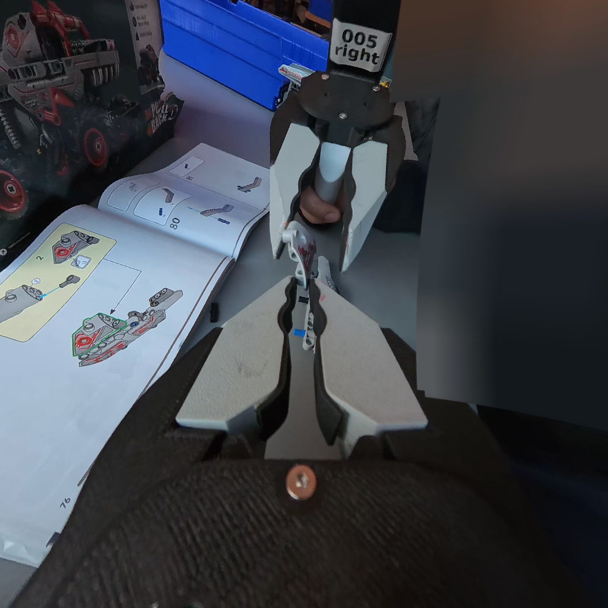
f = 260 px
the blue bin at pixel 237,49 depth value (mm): 441
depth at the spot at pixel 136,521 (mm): 45
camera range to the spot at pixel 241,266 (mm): 235
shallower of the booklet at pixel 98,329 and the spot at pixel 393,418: spot at pixel 393,418
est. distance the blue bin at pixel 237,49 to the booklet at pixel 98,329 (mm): 535
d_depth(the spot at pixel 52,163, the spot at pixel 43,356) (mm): 36
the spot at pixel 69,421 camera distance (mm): 131
